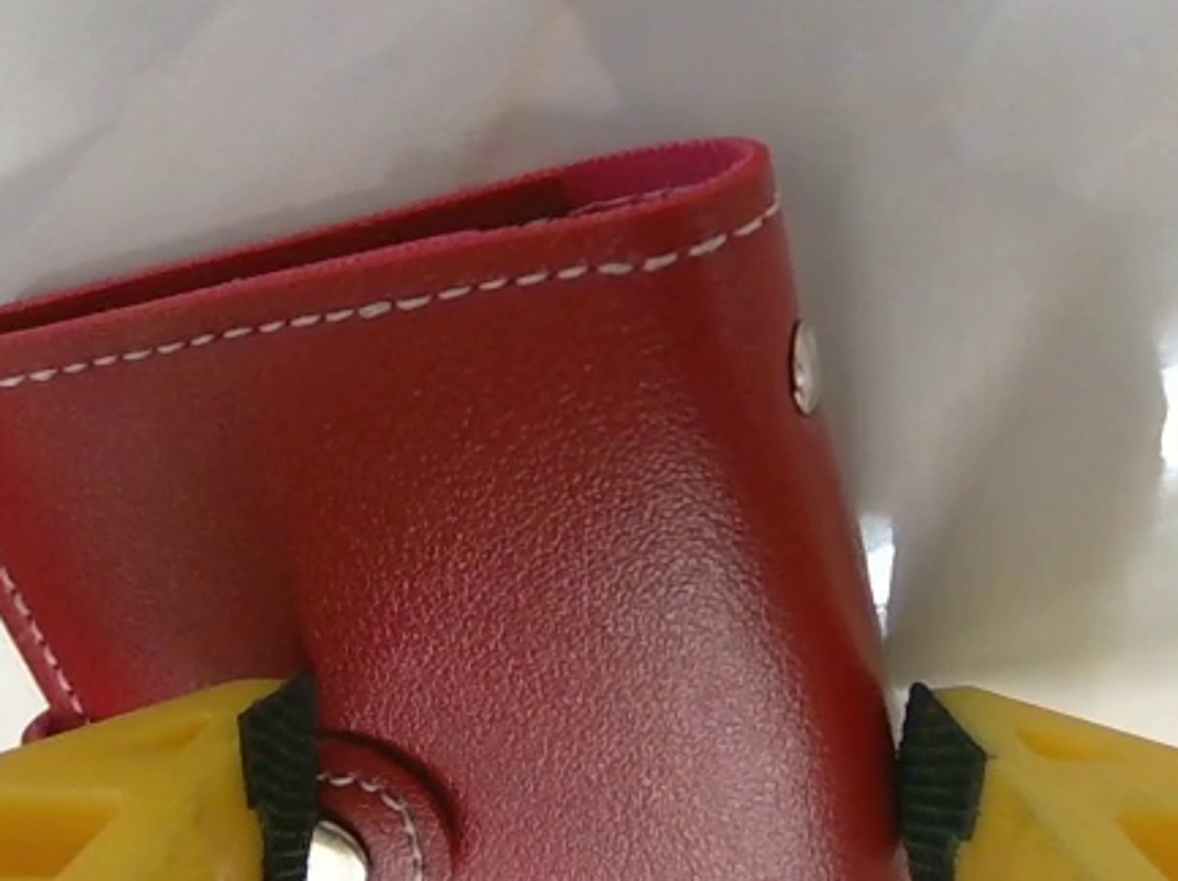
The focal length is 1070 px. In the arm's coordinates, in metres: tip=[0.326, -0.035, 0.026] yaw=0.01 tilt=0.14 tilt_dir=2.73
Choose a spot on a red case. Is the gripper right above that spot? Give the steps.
Red case: at (472, 455)
Spot straight below the gripper: (610, 736)
Offset right in the picture: about -0.010 m
Offset up in the picture: about 0.030 m
Picture right, in the arm's axes = (cos(yaw), sin(yaw)) = (cos(0.01), sin(0.01)) = (1.000, 0.010)
Picture up, in the arm's axes = (-sin(yaw), cos(yaw)) = (-0.010, 1.000)
Move = offset right * picture right + offset up * picture up = -0.010 * (1.000, 0.010) + 0.030 * (-0.010, 1.000) = (-0.010, 0.030) m
New position = tip + move = (0.326, -0.035) + (-0.010, 0.030) = (0.316, -0.005) m
Length of the move = sqrt((-0.010)^2 + 0.030^2) = 0.032 m
Lined up (within 0.02 m)? 0.032 >= 0.02, so no
